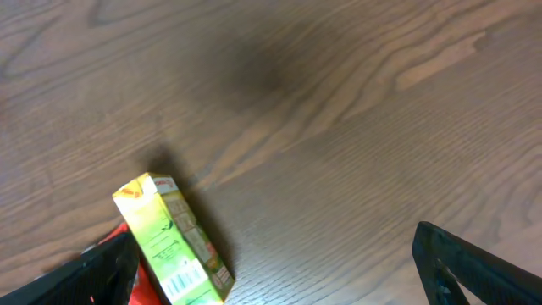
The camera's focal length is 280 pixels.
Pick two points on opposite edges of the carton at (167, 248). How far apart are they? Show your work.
True span ≈ 6.1 cm
Edge pixels: (147, 261), (202, 227)
Span in pixels = √((202 - 147)² + (261 - 227)²) = 65 px
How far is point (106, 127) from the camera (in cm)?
31.5
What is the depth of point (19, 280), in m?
0.29
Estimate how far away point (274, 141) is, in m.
0.30
